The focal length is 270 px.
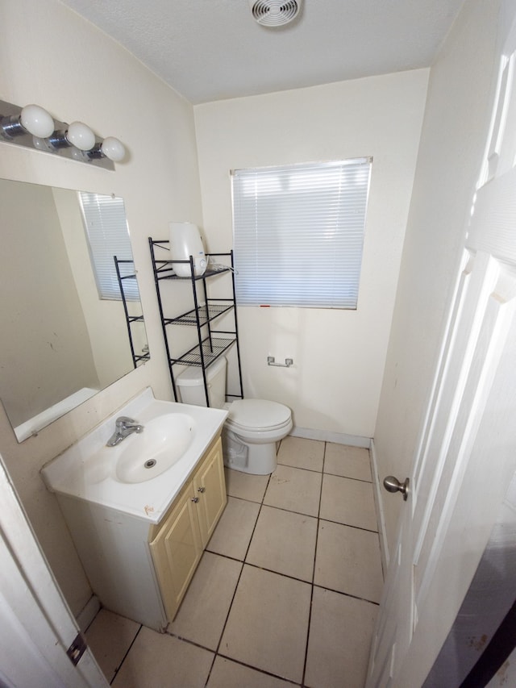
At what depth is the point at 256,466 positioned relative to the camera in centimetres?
195

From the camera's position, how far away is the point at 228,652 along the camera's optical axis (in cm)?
113

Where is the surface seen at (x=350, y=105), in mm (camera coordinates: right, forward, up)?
(516, 1518, 1334)

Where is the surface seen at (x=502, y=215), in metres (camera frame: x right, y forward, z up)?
(0.32, 0.36, 0.17)

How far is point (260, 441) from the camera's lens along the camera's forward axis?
6.01 feet

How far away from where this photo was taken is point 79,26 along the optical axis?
3.29ft

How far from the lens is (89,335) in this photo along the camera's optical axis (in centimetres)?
114

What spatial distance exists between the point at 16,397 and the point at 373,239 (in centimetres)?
191

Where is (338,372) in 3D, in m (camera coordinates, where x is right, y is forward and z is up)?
(0.61, 2.06, -0.21)

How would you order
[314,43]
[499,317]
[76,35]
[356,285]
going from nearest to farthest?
[499,317], [76,35], [314,43], [356,285]

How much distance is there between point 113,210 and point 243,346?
49.7 inches

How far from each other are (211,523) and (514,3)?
1.94 meters

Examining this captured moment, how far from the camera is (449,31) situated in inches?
43.9

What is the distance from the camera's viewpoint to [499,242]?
36cm

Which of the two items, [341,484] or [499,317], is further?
[341,484]

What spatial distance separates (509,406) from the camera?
309mm

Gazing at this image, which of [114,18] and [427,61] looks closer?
[114,18]

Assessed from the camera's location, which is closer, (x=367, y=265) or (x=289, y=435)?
(x=367, y=265)

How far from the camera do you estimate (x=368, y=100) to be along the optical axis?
1488 millimetres

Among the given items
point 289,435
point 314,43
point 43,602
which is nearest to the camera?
point 43,602

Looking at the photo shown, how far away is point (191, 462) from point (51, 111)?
1.38m

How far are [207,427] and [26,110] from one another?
127cm

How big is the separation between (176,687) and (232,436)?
110cm
